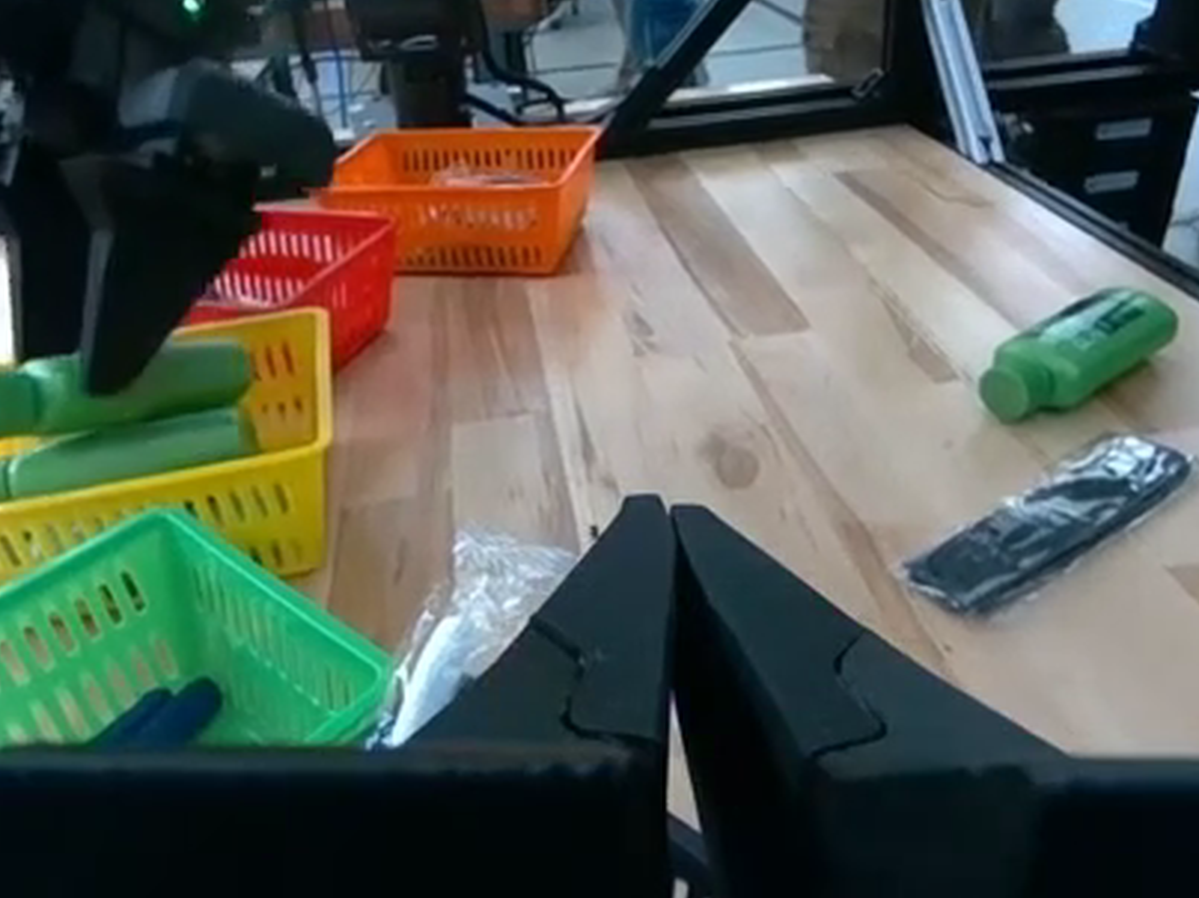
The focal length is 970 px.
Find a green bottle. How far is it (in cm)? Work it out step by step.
Pixel: (1096, 340)
Edges: (1055, 317), (1098, 391)
Apparent size = sqrt((1098 - 1055)^2 + (391 - 317)^2) = 86 px
Physical size: about 4.0 cm
Distance = focal length * physical size / apparent size = 970 * 4.0 / 86 = 45.1 cm
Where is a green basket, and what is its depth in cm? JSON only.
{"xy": [150, 611], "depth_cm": 32.5}
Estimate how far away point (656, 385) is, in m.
0.505
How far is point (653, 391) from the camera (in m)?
0.500
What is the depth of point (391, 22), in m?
0.658
